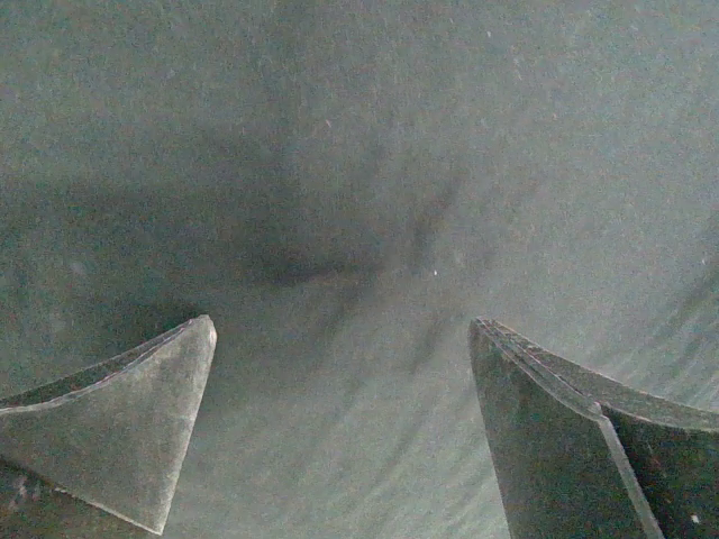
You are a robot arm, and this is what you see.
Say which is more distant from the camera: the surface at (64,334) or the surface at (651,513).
the surface at (64,334)
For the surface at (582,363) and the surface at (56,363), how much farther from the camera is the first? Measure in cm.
roughly 12.4 cm
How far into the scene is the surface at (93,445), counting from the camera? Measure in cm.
roughly 8.0 cm
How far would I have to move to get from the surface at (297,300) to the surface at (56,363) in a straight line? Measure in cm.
roughly 7.9 cm
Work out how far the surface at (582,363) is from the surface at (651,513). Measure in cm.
roughly 22.1 cm
